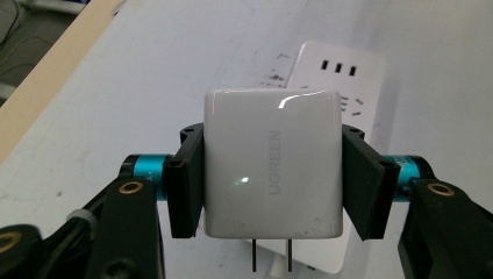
Ignore everything else; how wide is the white plug-in charger at pixel x=272, y=136? In meters, please.
Answer: 0.043 m
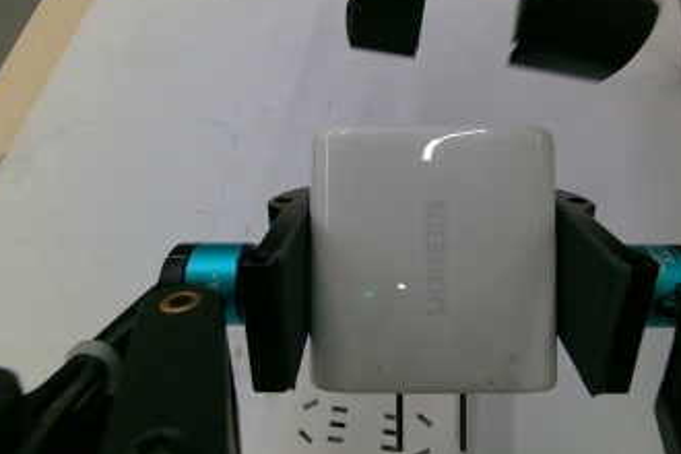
Ignore everything else; how wide is the white UGREEN charger? In meters, please.
Answer: 0.040 m
